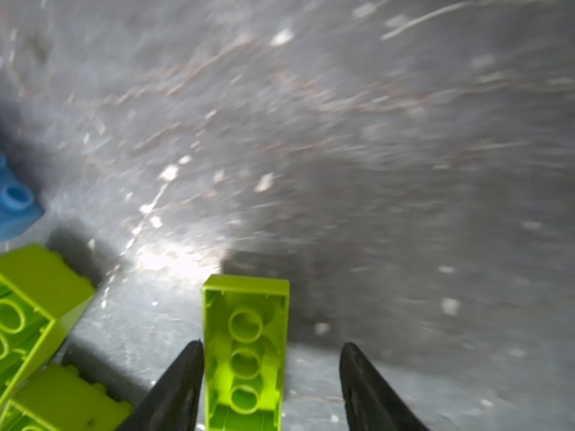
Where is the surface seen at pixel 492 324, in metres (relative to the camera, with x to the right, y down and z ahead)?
(0.079, 0.040, 0.099)

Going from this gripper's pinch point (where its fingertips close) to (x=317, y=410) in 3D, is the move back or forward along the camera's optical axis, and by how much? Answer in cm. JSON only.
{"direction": "forward", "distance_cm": 1.8}

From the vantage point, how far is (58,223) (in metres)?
0.10

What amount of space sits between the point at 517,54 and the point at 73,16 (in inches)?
5.78

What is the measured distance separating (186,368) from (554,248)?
0.13 m

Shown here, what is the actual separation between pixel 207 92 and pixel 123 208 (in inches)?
2.19

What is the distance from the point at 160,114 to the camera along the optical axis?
0.09 m

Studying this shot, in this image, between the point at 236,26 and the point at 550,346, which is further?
the point at 550,346

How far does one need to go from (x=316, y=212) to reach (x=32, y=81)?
11.7 centimetres

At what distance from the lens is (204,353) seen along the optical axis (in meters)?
0.09

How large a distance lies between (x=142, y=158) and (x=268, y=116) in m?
0.05

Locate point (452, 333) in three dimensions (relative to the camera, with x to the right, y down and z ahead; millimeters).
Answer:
(65, 44, 101)

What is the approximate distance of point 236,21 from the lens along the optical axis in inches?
3.11

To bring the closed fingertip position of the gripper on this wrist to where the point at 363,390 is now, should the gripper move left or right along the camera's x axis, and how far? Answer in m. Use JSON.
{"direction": "right", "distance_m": 0.029}

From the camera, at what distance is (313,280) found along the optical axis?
0.322 feet

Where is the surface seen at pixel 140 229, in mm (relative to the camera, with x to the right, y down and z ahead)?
(-61, 5, 96)

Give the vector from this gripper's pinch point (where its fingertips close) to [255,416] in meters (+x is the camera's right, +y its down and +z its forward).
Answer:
(-0.007, 0.029, 0.007)

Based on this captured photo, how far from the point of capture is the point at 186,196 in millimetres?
93

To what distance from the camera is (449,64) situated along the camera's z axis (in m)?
0.08

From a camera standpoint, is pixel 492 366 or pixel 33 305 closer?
pixel 33 305

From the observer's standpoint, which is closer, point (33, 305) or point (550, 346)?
point (33, 305)

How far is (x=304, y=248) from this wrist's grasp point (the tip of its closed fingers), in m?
0.04

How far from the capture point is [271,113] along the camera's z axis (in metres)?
0.09

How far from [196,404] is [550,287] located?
0.437 feet

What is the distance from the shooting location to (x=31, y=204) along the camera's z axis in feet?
0.30
